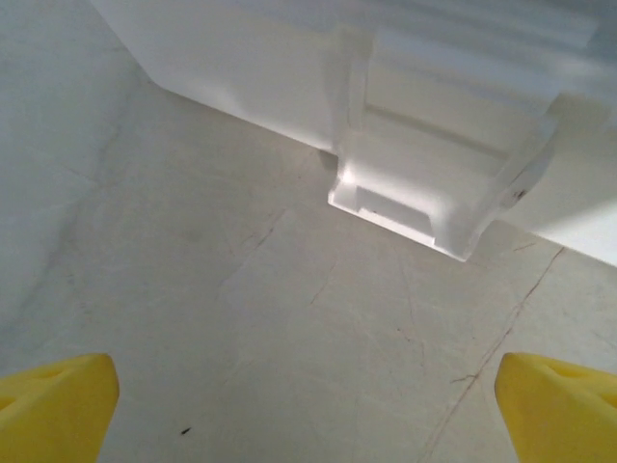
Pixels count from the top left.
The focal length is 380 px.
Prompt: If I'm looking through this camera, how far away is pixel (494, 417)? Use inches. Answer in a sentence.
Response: Along the camera's viewing axis, pixel (494, 417) is 4.3 inches out.

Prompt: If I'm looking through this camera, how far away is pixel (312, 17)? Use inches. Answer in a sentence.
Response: Along the camera's viewing axis, pixel (312, 17) is 3.0 inches out.

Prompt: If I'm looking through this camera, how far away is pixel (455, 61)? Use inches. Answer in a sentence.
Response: Along the camera's viewing axis, pixel (455, 61) is 2.5 inches out.

